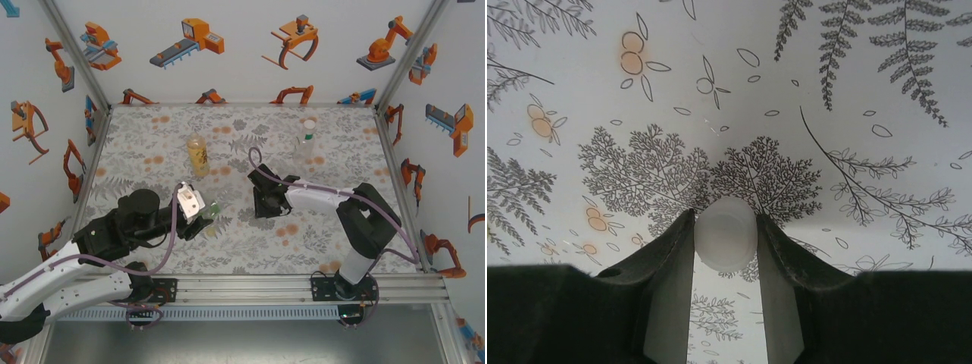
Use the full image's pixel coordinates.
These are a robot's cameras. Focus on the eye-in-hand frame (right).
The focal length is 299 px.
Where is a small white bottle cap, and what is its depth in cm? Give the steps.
Position in the image: (725, 234)
Opposite edges: (725, 197), (725, 272)
Span in the image = 272 − 197 = 75 px
Physical span ≈ 3.6 cm
Depth = focal length × physical span ÷ span in the image = 299 × 3.6 ÷ 75 = 14.4 cm
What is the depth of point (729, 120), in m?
0.127
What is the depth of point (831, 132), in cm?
12.1
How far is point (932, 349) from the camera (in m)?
0.029
